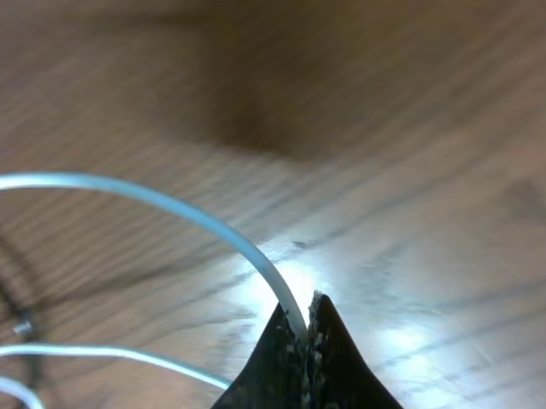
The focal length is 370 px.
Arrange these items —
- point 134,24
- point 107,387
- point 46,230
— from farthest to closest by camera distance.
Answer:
point 107,387
point 46,230
point 134,24

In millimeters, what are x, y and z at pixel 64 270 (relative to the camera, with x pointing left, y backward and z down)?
(91, -166, 29)

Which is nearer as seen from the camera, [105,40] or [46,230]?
[105,40]

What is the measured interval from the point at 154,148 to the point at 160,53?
0.116 ft

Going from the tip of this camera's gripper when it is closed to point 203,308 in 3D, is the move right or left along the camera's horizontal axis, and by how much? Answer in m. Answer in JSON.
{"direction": "left", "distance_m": 0.037}

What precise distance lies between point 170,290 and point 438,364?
126 millimetres

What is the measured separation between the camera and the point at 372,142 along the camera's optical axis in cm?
14.1

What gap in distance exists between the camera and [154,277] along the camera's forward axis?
163 mm

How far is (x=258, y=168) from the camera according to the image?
14.7cm

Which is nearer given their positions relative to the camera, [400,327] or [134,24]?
[134,24]

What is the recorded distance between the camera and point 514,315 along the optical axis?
156mm

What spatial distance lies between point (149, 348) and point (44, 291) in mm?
52

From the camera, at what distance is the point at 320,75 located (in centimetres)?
13.6

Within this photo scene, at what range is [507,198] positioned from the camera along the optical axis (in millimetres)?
143

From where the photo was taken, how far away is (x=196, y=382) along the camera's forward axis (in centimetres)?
17.7

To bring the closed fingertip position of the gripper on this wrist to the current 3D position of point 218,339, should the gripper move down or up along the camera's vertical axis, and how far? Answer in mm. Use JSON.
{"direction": "down", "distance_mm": 27}

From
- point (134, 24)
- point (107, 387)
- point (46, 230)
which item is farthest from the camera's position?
point (107, 387)

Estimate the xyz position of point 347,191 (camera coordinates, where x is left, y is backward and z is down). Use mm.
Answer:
(-30, -147, -5)

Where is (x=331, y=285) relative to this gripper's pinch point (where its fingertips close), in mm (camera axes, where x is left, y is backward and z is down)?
(-20, -64, 1)

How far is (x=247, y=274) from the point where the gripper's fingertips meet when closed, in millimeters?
67

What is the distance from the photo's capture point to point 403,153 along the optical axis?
0.464 ft

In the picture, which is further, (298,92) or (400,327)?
(400,327)

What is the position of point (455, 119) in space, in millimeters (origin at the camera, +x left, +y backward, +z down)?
(-70, -136, -32)

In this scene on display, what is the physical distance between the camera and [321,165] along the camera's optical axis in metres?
0.145

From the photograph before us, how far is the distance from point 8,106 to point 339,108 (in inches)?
5.04

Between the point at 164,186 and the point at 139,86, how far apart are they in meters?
0.039

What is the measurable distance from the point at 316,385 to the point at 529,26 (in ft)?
0.466
